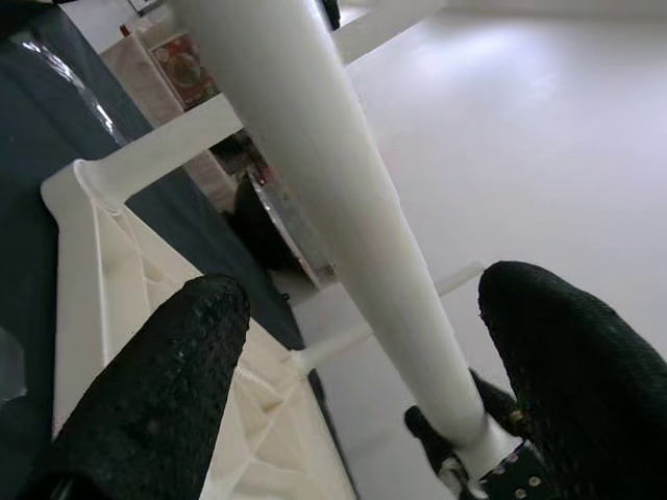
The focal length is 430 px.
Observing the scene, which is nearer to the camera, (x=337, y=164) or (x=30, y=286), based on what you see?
(x=337, y=164)

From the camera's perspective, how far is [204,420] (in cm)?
7.3

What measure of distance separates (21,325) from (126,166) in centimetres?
17.2

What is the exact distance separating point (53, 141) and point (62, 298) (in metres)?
0.21

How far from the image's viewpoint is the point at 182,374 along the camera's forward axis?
67 millimetres

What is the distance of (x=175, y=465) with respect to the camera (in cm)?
6.2

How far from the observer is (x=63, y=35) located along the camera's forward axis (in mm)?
625

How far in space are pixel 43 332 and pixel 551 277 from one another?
31.0 cm

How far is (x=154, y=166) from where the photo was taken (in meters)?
0.39

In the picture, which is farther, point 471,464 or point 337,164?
point 471,464

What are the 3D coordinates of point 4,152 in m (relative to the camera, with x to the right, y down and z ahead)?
(-0.272, -0.080, 0.345)

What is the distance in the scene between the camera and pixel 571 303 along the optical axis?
0.246 feet

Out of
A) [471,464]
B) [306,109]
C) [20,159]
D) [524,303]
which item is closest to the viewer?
[524,303]

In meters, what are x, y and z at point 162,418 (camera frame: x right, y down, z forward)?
(-0.025, 0.024, 0.060)

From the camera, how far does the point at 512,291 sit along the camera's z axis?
0.09 meters

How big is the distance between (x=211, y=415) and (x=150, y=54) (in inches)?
55.13

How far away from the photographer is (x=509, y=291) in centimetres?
9.2

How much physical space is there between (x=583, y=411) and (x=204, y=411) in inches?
2.42

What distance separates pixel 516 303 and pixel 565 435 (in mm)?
27

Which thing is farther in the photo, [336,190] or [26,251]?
[26,251]

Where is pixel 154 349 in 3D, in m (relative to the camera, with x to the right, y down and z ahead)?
(-0.029, 0.016, 0.067)

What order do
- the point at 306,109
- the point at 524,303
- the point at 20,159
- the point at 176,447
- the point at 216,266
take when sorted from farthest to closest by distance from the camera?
the point at 216,266 > the point at 20,159 > the point at 306,109 > the point at 524,303 > the point at 176,447

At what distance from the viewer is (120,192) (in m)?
0.38
